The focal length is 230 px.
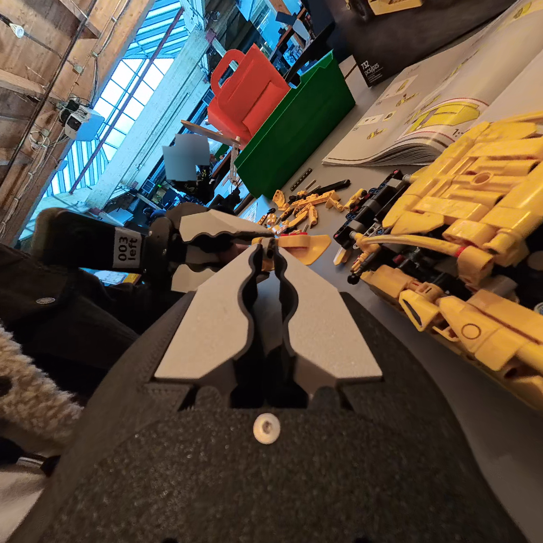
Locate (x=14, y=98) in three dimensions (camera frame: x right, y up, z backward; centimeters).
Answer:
(-387.5, 260.4, -343.6)

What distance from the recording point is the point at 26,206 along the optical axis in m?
4.290

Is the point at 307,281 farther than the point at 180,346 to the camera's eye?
Yes

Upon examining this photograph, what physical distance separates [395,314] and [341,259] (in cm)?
7.9

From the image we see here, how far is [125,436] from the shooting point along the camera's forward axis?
5.2cm

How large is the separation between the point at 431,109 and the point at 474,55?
0.067 metres

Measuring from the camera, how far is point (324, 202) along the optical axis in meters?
0.340

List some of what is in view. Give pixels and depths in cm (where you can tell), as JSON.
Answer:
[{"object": "small dark pin", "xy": [269, 246]}, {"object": "worktop", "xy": [486, 433], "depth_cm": 10.2}, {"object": "yellow car", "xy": [458, 235], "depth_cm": 9.1}]

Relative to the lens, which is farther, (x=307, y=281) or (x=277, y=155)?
(x=277, y=155)

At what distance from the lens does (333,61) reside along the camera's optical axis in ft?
1.386

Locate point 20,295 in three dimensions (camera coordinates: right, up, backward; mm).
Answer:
(-261, -25, -237)

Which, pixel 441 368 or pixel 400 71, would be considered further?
pixel 400 71

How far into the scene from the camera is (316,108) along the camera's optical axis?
45.9cm

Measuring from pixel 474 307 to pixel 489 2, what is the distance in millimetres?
410

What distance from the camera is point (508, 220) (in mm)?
81

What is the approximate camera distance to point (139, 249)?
242 mm

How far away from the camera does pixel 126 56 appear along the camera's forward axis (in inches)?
196.25

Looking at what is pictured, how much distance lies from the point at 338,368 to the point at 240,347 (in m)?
0.030
